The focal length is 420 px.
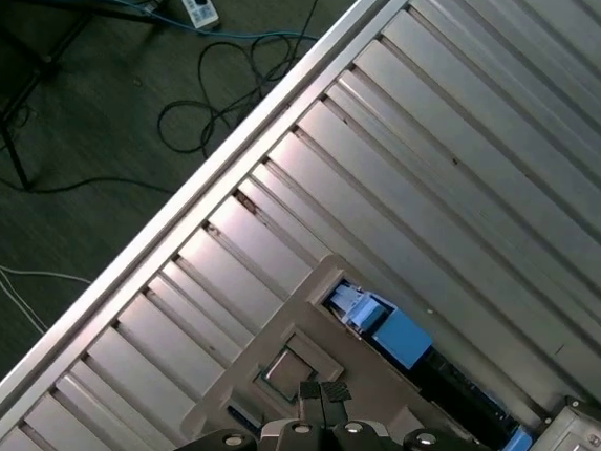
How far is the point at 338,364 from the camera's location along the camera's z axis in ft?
1.163

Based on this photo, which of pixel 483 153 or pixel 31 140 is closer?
pixel 483 153

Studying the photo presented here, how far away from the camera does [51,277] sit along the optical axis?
3.848ft

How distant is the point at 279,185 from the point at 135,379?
21.7 cm

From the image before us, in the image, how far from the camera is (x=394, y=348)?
218 millimetres

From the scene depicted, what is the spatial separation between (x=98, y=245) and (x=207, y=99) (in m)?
0.533

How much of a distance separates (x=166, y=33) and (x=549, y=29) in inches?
43.93

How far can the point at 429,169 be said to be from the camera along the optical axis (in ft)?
1.291

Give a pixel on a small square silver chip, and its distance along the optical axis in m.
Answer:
(292,370), 0.355 m

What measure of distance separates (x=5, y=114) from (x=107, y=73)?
303 millimetres

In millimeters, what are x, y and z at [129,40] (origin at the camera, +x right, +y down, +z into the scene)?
(-505, -547, 1231)

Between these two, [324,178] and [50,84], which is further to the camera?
[50,84]

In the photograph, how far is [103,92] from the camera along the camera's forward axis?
121.6cm

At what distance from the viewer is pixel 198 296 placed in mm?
372

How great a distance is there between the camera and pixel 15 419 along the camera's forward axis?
1.158 ft

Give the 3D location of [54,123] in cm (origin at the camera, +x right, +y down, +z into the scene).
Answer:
(-71.8, -29.8, 120.1)

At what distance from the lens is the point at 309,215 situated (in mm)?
383

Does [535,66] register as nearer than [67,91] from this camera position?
Yes

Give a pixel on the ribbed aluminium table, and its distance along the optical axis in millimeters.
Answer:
(463, 121), 397 millimeters
